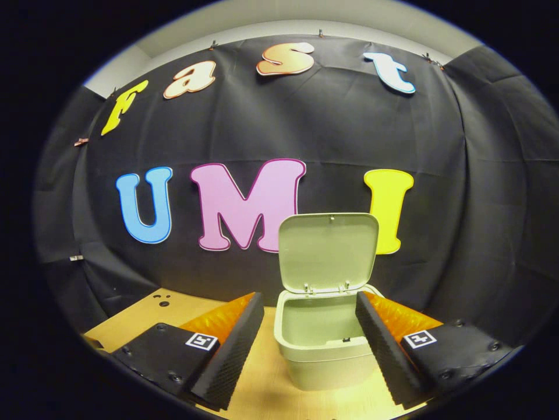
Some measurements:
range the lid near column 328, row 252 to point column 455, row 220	22.2 in
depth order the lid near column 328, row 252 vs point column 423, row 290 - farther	point column 423, row 290
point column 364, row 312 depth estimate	4.1 in
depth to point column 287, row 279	14.0 in
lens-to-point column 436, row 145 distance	16.9 in
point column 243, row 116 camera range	19.6 in
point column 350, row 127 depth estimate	18.2 in
